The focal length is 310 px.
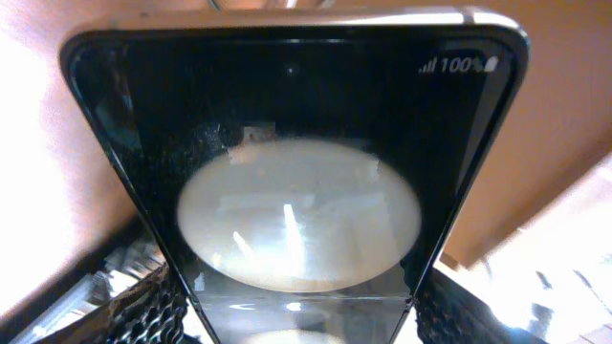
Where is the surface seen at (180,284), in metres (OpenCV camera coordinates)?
(-0.037, 0.032, 0.089)

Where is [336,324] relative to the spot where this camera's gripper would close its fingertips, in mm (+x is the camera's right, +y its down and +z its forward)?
(11, 17, 8)

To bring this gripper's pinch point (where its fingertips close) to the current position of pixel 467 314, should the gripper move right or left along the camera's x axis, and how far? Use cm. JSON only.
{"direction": "right", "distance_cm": 3.7}

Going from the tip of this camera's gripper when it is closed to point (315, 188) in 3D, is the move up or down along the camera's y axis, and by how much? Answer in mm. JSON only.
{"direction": "up", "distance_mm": 30}

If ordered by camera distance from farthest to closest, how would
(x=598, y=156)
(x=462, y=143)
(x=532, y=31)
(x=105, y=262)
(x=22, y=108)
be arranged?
(x=598, y=156) > (x=532, y=31) > (x=105, y=262) > (x=22, y=108) > (x=462, y=143)

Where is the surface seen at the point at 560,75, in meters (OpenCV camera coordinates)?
(0.621, -0.236, 0.751)

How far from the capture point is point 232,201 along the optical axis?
7.3 centimetres

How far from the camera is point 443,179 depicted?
0.220ft

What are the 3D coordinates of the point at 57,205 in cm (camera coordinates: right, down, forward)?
(-20.2, 2.7, 24.9)

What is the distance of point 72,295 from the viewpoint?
361 mm

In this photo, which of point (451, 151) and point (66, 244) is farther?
point (66, 244)

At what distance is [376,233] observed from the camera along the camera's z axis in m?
0.08

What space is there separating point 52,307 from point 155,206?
385 mm

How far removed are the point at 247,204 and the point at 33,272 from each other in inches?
12.35

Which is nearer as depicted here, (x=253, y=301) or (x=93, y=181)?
(x=253, y=301)

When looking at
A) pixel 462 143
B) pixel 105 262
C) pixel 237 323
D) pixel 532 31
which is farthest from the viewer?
pixel 532 31

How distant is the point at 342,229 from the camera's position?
0.08 metres

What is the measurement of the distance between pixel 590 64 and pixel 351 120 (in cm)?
97.6

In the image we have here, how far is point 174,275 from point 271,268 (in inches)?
1.06

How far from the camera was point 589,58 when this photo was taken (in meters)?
0.73

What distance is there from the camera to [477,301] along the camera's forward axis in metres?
0.07

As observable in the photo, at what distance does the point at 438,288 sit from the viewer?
8.3 cm

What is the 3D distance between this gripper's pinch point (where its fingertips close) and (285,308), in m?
0.01

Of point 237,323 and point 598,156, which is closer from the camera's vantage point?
point 237,323

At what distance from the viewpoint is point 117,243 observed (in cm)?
40.9

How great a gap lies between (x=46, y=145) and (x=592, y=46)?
3.351 feet

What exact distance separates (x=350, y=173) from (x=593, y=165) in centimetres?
107.1
